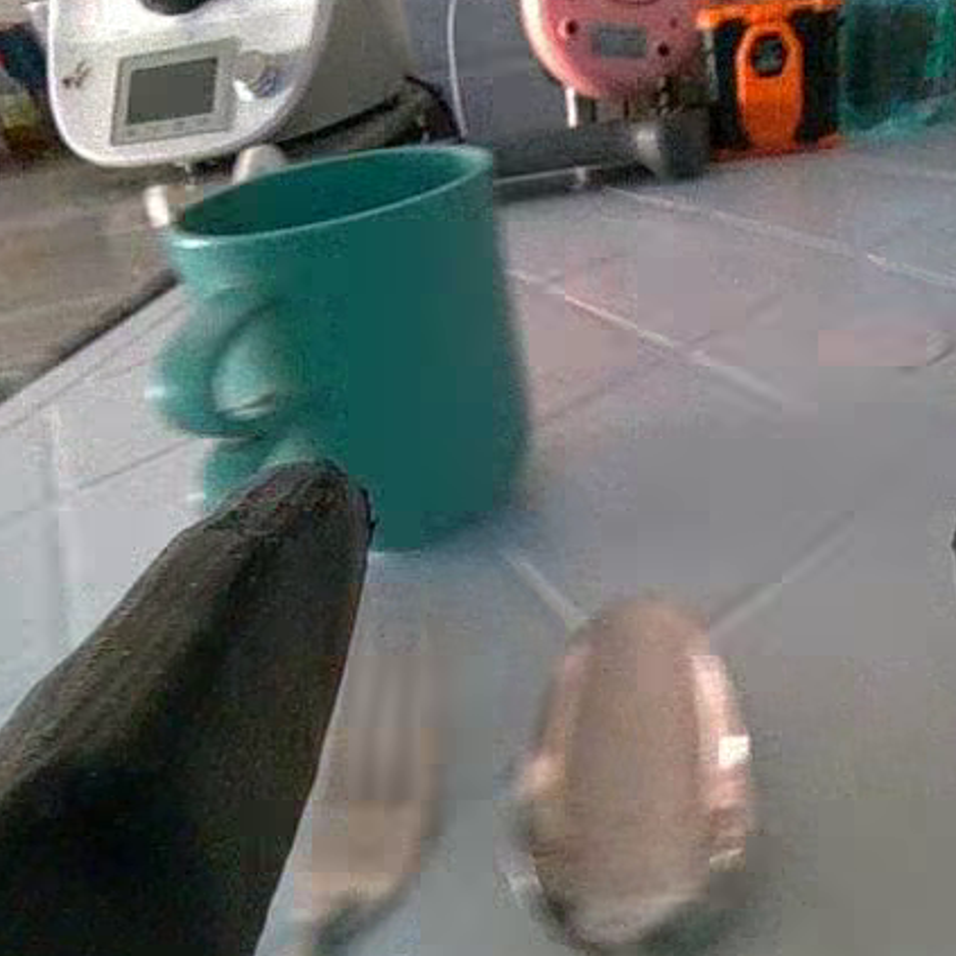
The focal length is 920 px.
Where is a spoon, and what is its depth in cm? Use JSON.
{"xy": [633, 780], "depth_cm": 16.6}
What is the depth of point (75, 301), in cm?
51.9
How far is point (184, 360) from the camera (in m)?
0.191
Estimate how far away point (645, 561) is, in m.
0.229
